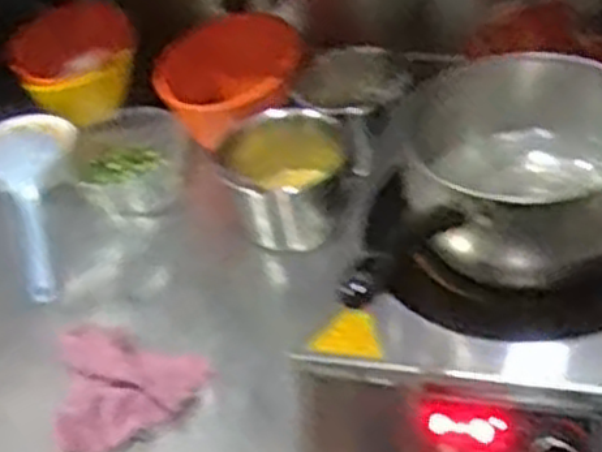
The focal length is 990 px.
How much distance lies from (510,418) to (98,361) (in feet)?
1.237

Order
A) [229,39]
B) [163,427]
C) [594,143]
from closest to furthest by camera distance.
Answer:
[594,143] → [163,427] → [229,39]

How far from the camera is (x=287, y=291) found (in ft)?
3.284

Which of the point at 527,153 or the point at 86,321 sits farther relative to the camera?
the point at 86,321

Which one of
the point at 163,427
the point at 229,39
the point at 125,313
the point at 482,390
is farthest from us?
the point at 229,39

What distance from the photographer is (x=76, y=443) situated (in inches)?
33.74

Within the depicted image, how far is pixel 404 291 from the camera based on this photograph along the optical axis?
2.397ft

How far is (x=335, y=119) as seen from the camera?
1037 millimetres

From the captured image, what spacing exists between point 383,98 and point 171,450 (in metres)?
0.407

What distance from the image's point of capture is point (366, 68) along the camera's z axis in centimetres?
110.0

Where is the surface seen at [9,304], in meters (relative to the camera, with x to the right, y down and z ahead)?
(-0.283, 0.075, 1.015)

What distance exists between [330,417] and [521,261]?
18.7 centimetres

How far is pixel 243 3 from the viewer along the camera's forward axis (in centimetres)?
121.4

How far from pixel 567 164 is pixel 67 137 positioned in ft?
1.962

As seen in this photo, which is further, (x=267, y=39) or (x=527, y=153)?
(x=267, y=39)

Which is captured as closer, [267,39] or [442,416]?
[442,416]

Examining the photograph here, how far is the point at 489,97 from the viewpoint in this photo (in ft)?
2.633

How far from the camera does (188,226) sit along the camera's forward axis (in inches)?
45.60

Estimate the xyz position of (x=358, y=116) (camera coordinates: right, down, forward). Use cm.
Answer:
(6.1, -11.5, 103.7)

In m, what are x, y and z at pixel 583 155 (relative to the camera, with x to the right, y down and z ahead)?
(0.234, -0.058, 0.799)

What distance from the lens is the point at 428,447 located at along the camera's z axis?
2.385 feet

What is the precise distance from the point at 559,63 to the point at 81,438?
50.1cm

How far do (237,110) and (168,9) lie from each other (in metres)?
0.266
